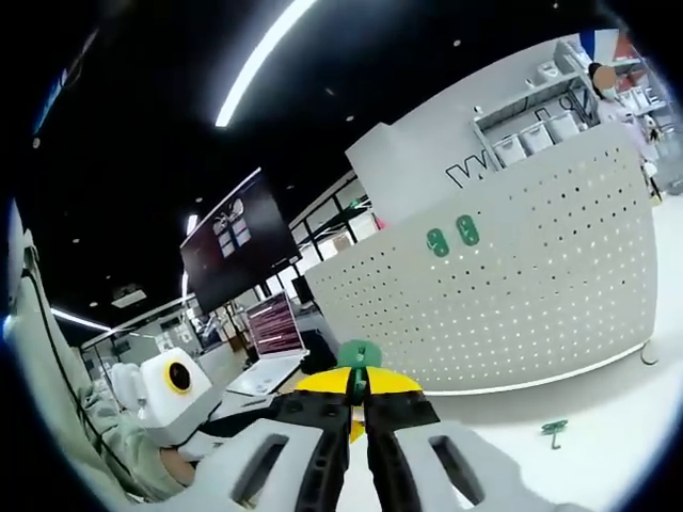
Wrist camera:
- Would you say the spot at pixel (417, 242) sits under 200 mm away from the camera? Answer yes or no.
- No.
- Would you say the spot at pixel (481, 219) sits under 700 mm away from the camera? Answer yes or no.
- Yes.
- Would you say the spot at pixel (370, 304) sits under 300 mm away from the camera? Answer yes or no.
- No.
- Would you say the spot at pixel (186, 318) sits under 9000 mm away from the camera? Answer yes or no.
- Yes.
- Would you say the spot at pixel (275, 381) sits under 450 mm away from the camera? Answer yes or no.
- No.
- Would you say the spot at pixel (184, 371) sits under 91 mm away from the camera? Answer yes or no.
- No.
